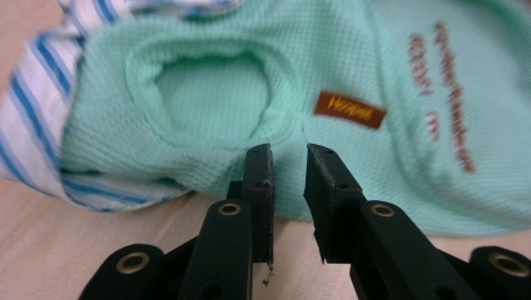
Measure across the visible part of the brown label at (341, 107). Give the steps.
True size ≈ 2.9 cm
Edge pixels: (318, 102), (383, 117)
Apparent size = sqrt((383 - 318)^2 + (117 - 102)^2) = 67 px
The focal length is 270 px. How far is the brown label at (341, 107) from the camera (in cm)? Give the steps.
Distance = focal length * true size / apparent size = 270 * 2.9 / 67 = 11.7 cm
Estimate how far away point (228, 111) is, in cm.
10.8
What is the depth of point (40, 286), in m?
0.102
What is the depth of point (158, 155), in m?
0.092
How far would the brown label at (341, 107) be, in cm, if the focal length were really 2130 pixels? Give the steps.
Distance = focal length * true size / apparent size = 2130 * 2.9 / 67 = 92.2 cm
